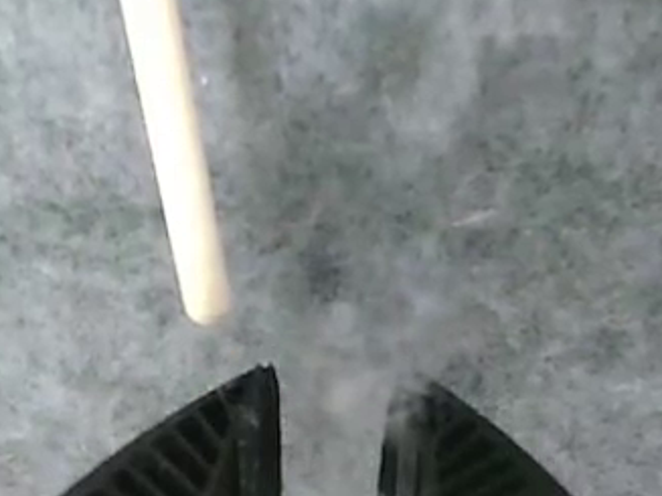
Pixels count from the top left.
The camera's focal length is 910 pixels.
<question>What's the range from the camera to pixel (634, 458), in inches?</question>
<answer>Approx. 5.2 inches.</answer>
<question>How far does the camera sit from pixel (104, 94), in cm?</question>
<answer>Approx. 11.5 centimetres.</answer>
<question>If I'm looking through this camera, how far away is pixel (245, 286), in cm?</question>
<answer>Approx. 12.3 centimetres.</answer>
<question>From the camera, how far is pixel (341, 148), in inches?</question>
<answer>Approx. 4.5 inches.</answer>
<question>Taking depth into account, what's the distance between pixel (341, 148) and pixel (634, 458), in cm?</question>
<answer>Approx. 6.3 centimetres.</answer>
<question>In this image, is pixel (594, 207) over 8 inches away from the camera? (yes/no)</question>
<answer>No.</answer>
